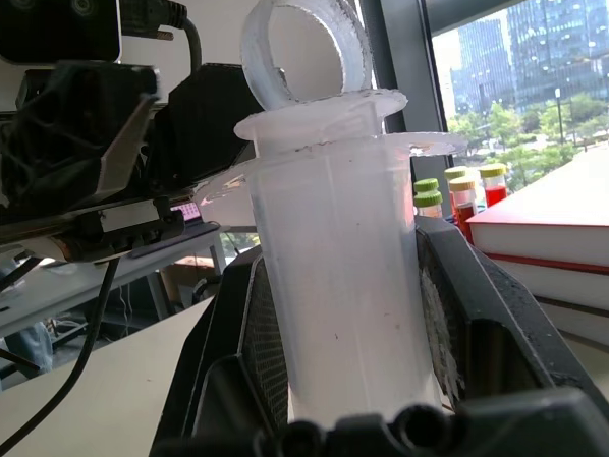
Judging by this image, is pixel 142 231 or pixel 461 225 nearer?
pixel 142 231

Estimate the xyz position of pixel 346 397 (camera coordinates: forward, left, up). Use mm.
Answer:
(85, -9, -36)

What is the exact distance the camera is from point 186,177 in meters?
0.148

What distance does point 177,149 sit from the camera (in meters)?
0.147

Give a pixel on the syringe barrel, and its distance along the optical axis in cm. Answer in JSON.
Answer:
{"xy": [343, 287], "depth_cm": 7.9}

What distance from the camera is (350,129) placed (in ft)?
0.251

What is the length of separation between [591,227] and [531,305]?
0.295m

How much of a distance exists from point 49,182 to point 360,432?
0.095 meters

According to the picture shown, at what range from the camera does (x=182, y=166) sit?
14.8 centimetres

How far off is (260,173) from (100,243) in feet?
0.309

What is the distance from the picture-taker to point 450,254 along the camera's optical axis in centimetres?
7.4

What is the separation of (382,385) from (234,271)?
3.9 centimetres

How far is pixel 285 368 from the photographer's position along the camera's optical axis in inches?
3.47

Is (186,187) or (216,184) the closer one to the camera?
(216,184)

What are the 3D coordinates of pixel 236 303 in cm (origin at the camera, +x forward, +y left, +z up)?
(7.6, 1.3, -1.4)

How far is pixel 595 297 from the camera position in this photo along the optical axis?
0.305m

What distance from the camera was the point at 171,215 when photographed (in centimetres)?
16.1

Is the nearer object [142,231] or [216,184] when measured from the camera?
[216,184]
